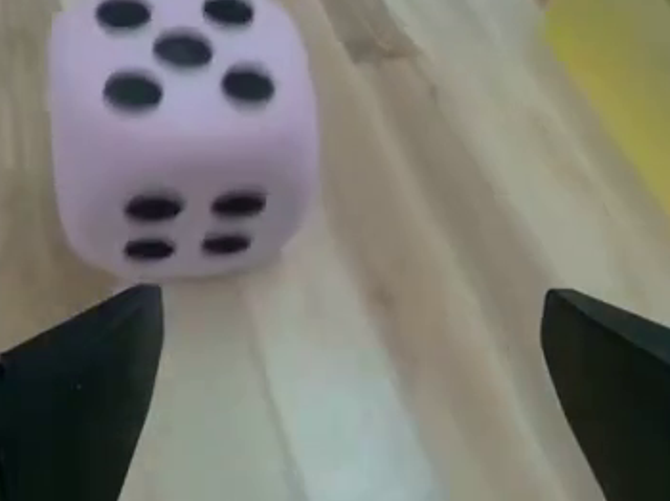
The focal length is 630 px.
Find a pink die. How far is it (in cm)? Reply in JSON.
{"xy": [184, 113], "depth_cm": 17.4}
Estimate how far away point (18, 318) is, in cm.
21.4
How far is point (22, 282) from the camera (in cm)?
22.1
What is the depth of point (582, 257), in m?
0.269
